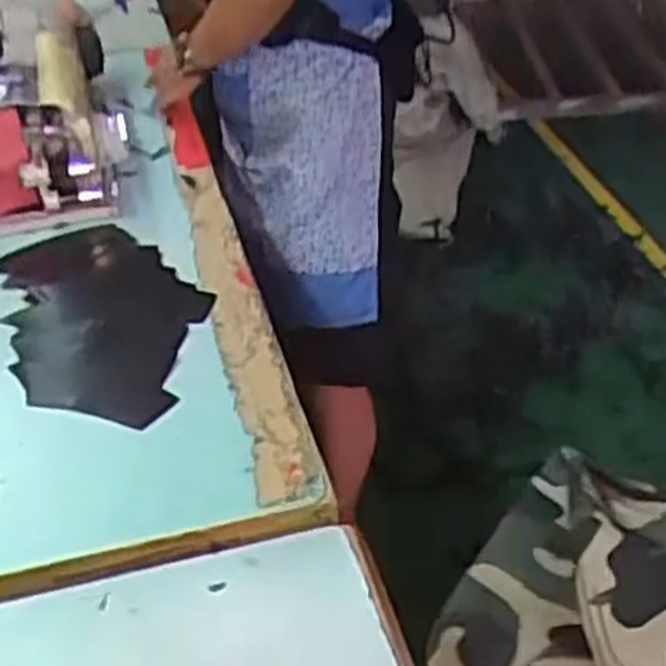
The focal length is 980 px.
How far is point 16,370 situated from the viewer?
0.918 m

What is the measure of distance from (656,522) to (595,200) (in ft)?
8.554

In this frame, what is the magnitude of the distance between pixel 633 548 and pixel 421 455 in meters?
1.455

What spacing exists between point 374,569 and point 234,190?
729 mm

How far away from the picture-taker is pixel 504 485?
6.021 ft

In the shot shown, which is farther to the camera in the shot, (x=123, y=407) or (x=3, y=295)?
(x=3, y=295)

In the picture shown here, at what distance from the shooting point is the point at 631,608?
34.1 cm

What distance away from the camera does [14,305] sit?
991 millimetres

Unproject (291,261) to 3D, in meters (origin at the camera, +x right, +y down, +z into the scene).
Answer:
(-0.055, -0.094, 1.306)

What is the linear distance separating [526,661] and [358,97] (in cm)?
99.1

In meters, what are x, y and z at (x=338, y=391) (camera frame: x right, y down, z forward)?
(0.008, 0.082, 1.371)

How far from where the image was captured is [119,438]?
0.835 m

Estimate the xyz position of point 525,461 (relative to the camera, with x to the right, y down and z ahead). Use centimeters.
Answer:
(36.9, 24.6, 186.4)

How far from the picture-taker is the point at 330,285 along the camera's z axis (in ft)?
4.382

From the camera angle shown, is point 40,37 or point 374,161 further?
point 374,161

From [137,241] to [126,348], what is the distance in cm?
21.0

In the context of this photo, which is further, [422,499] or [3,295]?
[422,499]

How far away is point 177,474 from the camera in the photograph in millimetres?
812

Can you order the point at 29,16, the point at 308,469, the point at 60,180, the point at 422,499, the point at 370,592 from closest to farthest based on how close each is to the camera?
the point at 370,592, the point at 308,469, the point at 60,180, the point at 29,16, the point at 422,499

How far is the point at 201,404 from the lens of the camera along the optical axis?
855 millimetres

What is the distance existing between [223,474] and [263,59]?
25.30 inches

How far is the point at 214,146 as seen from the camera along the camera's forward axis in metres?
1.338

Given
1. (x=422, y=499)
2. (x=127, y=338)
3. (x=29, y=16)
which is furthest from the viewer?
(x=422, y=499)
